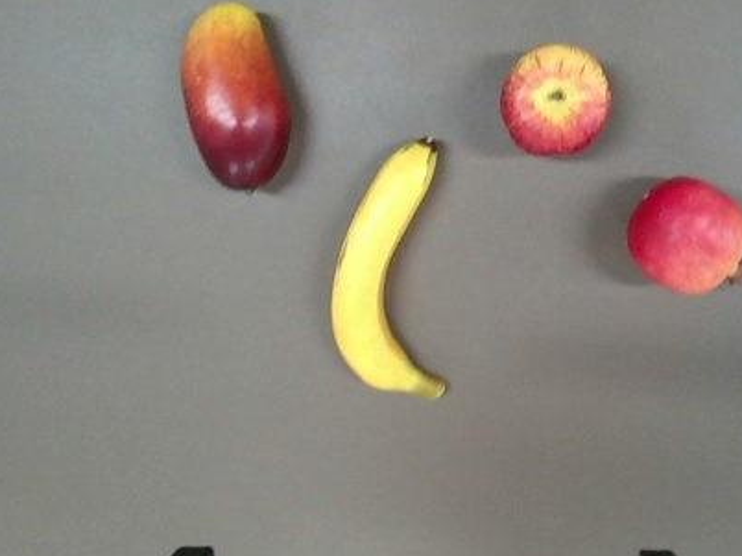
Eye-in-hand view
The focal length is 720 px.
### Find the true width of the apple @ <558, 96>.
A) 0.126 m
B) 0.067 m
B) 0.067 m

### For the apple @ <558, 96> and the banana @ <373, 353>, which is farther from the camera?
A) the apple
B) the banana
B) the banana

